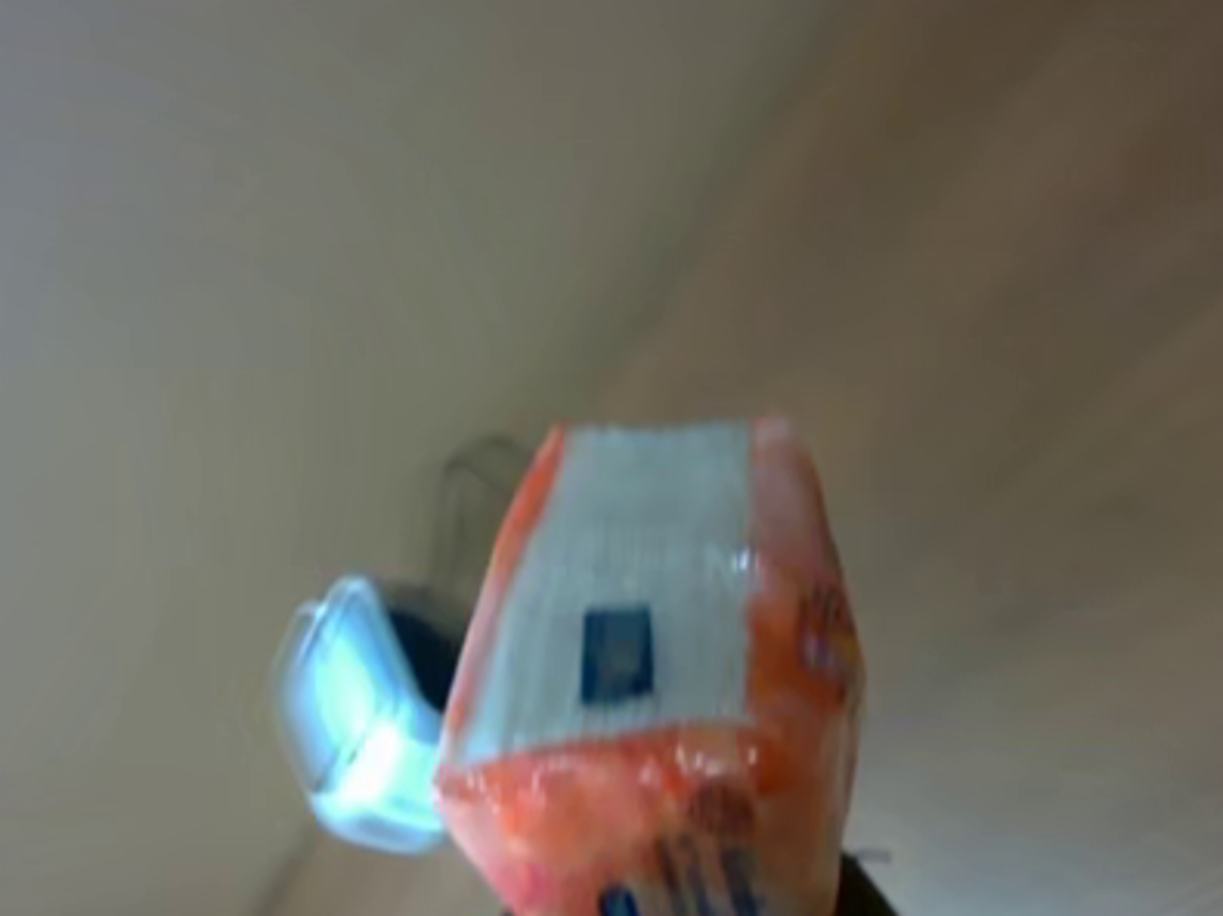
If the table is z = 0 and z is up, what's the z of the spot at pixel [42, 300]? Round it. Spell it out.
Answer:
twenty-six centimetres
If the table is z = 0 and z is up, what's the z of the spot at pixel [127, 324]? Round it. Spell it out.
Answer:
twenty-two centimetres
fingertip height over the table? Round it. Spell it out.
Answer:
fifteen centimetres
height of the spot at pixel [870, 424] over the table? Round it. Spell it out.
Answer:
zero centimetres
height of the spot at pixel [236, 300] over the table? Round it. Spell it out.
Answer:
eighteen centimetres
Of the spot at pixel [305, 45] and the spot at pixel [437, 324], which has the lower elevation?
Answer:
the spot at pixel [437, 324]
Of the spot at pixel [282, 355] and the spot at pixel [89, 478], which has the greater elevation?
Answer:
the spot at pixel [89, 478]
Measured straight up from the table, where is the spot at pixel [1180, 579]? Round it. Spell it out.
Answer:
zero centimetres
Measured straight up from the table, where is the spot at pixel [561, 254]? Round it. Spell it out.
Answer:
five centimetres
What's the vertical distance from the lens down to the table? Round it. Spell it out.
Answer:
twenty centimetres
